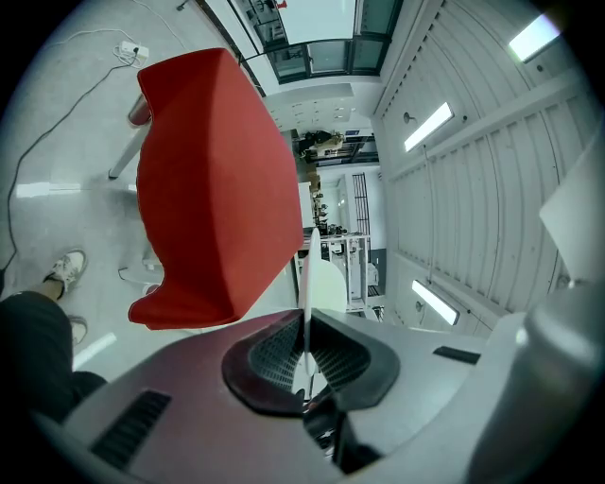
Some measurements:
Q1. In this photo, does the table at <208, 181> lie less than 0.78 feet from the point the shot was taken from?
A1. Yes

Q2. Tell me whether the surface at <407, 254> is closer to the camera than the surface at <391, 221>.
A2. Yes

